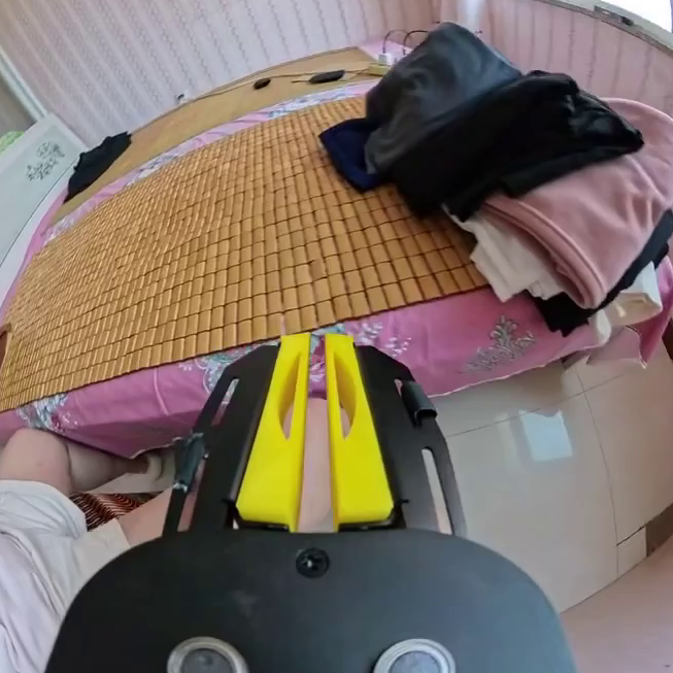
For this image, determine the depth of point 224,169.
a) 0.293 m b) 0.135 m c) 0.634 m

c

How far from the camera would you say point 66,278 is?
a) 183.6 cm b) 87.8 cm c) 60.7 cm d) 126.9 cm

c

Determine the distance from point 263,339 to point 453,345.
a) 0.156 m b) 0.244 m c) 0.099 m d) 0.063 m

b

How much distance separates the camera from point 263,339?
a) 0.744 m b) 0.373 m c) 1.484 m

b

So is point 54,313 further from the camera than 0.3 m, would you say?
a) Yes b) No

a

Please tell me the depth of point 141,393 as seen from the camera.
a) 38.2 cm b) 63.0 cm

a

